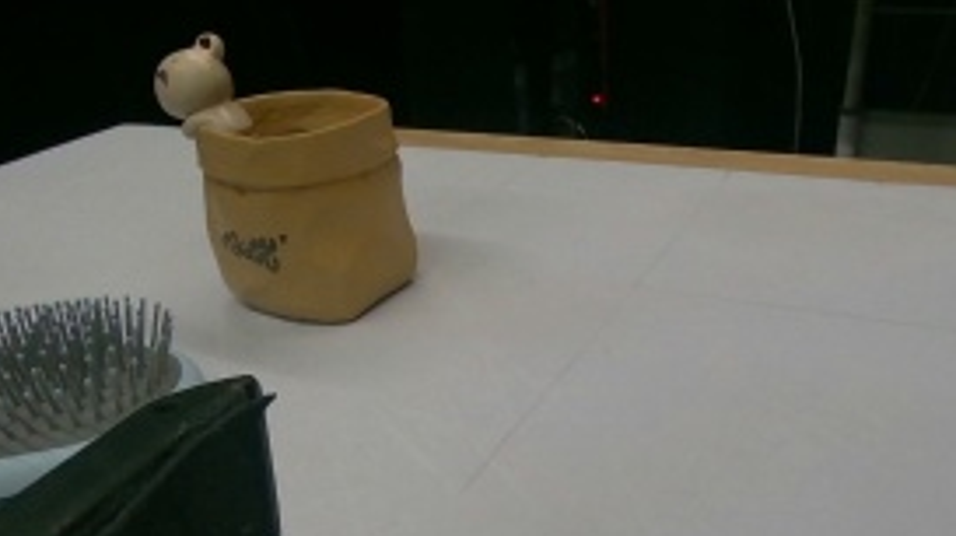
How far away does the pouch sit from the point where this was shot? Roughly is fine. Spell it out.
Twenty-eight centimetres.
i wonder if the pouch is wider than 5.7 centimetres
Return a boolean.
True
